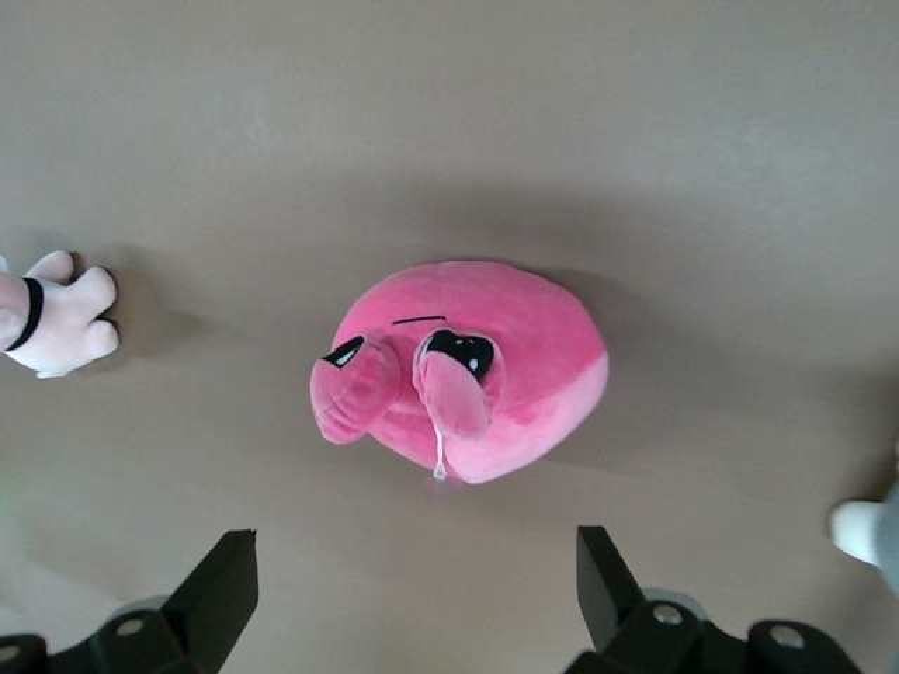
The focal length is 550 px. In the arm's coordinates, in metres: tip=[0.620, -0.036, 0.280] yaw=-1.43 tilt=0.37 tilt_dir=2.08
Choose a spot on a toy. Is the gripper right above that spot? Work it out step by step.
Toy: pixel (467, 365)
Where the gripper would land: (520, 388)
Offset right in the image ≈ -0.019 m
Offset up in the image ≈ 0.022 m
Image right, in the arm's axes = (cos(yaw), sin(yaw)) = (cos(-1.43), sin(-1.43)) = (0.140, -0.990)
Image up, in the arm's axes = (-sin(yaw), cos(yaw)) = (0.990, 0.140)
Move = offset right × image right + offset up × image up = -0.019 × (0.140, -0.990) + 0.022 × (0.990, 0.140) = (0.019, 0.022) m
Target = tip + move = (0.620, -0.036) + (0.019, 0.022) = (0.639, -0.014) m
Length of the move = √(0.019² + 0.022²) = 0.029 m
Lined up (within 0.02 m)? 0.029 ≥ 0.02, so no
